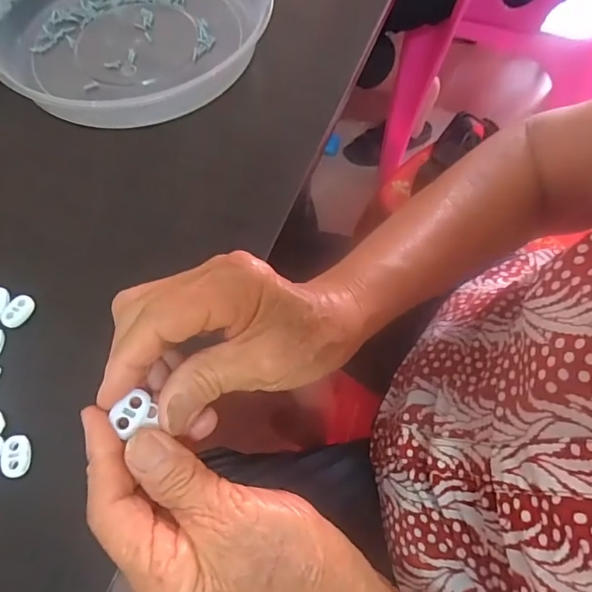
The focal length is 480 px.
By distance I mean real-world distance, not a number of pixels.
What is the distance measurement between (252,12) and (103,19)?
13.9 cm

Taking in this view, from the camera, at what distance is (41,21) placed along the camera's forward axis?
43.3 centimetres

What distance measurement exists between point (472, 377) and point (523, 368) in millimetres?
68

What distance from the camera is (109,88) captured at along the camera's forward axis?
400 millimetres

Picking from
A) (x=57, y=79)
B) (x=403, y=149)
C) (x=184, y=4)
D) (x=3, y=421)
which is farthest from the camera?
(x=403, y=149)

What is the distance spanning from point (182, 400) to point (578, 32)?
111.6 centimetres

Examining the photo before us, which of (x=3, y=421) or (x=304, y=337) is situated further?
(x=3, y=421)

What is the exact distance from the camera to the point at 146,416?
0.21 metres

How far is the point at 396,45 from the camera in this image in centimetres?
101.0

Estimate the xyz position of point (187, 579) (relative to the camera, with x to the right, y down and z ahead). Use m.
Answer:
(-0.040, 0.106, 0.174)

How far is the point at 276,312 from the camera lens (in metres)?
0.21

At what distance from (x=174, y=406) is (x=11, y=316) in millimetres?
158

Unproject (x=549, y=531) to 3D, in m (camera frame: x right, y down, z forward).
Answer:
(0.115, 0.108, 0.228)

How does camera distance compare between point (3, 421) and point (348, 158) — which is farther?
point (348, 158)

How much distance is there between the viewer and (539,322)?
25.3cm

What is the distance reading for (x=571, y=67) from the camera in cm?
114.5

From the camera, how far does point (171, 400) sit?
0.674 ft

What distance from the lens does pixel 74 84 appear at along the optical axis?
39.8 centimetres

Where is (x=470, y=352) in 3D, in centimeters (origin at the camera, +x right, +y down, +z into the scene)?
(11.7, 3.9, 33.8)

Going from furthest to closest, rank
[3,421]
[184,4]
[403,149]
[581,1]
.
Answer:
[403,149] → [581,1] → [184,4] → [3,421]

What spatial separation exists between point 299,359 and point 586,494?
0.443 feet

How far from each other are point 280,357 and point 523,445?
0.13 meters

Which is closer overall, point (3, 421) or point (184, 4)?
point (3, 421)
